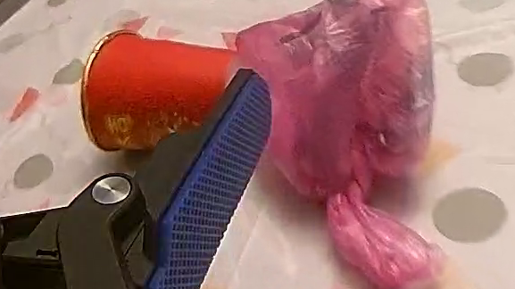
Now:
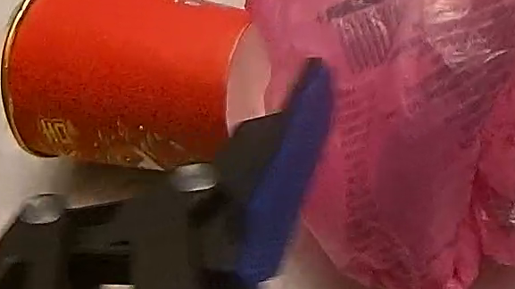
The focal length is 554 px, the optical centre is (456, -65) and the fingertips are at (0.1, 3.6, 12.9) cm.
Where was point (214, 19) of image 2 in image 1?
[216, 54]
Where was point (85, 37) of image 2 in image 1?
[136, 67]
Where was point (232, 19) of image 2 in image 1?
[226, 53]
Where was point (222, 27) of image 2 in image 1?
[221, 57]
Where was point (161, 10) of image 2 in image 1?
[183, 50]
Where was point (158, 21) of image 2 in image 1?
[182, 56]
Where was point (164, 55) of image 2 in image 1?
[188, 73]
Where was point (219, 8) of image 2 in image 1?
[217, 49]
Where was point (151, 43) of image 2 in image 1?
[179, 68]
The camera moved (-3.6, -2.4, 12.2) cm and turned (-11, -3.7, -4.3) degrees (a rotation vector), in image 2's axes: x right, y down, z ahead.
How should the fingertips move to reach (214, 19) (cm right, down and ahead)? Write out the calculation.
In image 1: (216, 54)
Lens distortion: too large to triangulate
Depth: about 14.9 cm
Right of the camera: about -7.0 cm
Down from the camera: about 2.4 cm
From the fingertips = (right, down, depth) - fingertips = (-7.0, 2.4, 14.9) - (0.1, 3.6, 12.9) = (-7.1, -1.2, 2.0) cm
If I closed now, would that point be between the fingertips? no
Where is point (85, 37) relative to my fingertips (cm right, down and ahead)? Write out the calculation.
In image 1: (136, 67)
Lens distortion: noticeable, but triangulation still works here
Corrected for the turn = (136, 67) rotated by (11, 3.7, 4.3) degrees = (184, -66)
Parallax in y = -66 - 37 = -103 px
Pixels from centre = -66 - (-65) = -1 px
Depth = (focal length * move down - pixels from centre * move ahead) / parallax = (554 * (-2.4) - (-1) * 12.2) / (-103) = (-1329.6 - (-12.2)) / (-103) = -1317.4 / (-103) = 12.8 cm
Right of the camera: about -10.4 cm
Down from the camera: about 2.9 cm
From the fingertips = (right, down, depth) - fingertips = (-10.4, 2.9, 12.8) - (0.1, 3.6, 12.9) = (-10.5, -0.7, -0.1) cm
If I closed now, would that point be between the fingertips? no
